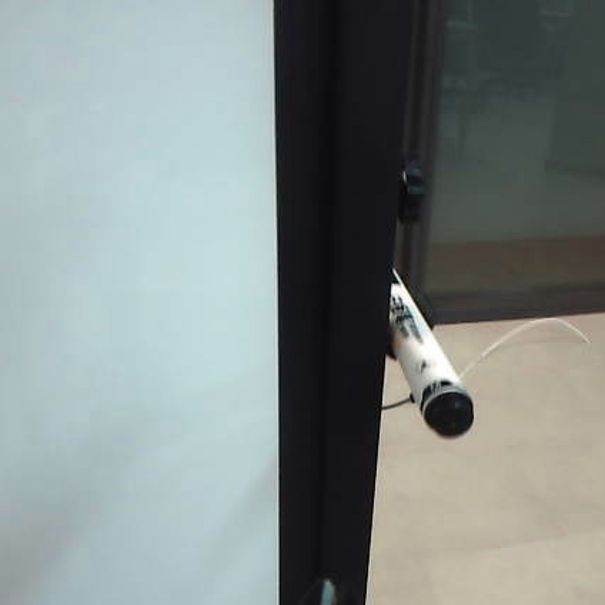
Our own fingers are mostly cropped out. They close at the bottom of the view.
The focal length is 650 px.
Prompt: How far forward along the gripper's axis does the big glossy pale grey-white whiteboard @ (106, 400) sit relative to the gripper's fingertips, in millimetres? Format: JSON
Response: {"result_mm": 117}

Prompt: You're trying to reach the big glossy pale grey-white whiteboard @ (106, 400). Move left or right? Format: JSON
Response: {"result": "left"}

